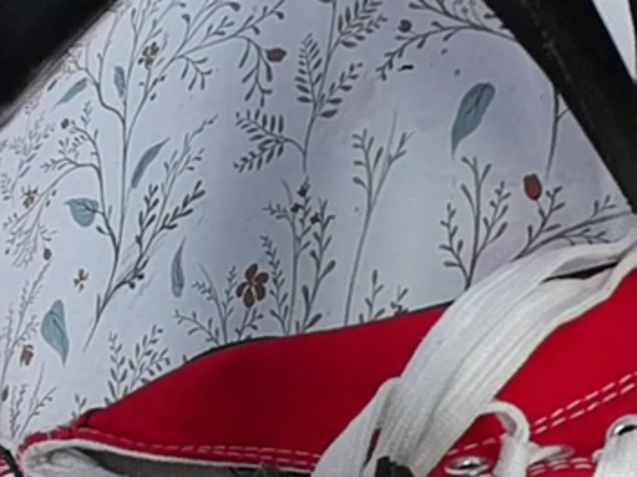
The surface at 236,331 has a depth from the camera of 21.0cm.
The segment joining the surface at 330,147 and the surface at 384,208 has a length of 3.6cm.
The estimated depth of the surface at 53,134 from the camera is 33.6cm.
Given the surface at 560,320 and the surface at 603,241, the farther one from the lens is the surface at 603,241.
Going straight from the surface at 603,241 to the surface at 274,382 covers 9.4cm.
